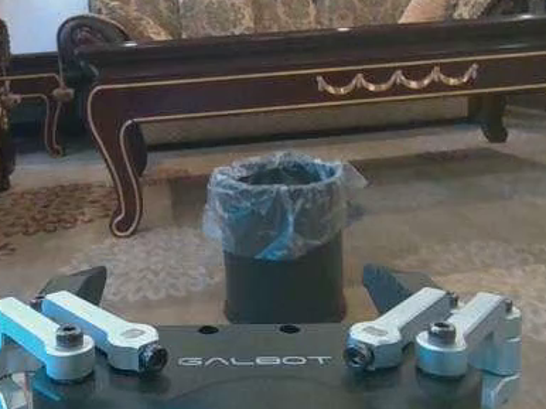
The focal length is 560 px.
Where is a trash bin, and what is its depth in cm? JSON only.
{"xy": [279, 211], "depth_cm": 86.2}
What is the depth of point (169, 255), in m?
1.348
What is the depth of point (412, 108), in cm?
262.3
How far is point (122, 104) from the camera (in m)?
1.450
